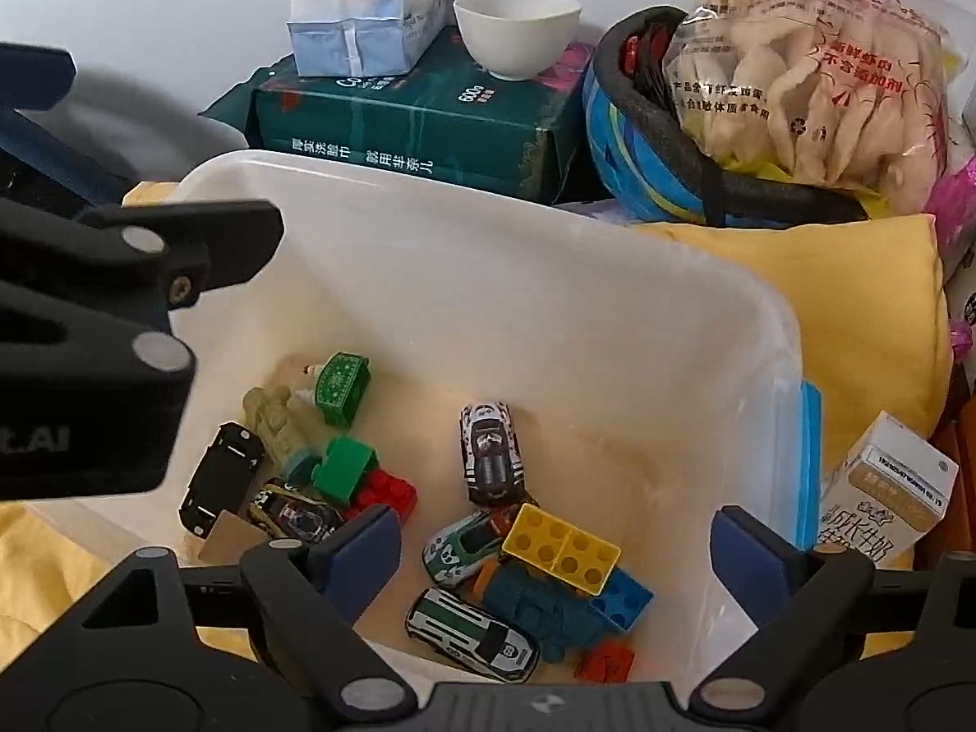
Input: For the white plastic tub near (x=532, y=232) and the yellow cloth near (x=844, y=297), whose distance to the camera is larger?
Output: I'd go with the yellow cloth.
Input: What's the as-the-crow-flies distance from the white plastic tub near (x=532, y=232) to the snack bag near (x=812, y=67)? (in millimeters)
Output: About 252 mm.
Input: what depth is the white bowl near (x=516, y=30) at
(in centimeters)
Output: It's about 40 cm away.
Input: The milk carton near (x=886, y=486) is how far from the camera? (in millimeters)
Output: It's 231 mm away.
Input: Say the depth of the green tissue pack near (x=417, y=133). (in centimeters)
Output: I'd say 42 cm.
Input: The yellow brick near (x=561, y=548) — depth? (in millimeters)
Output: It's 258 mm away.
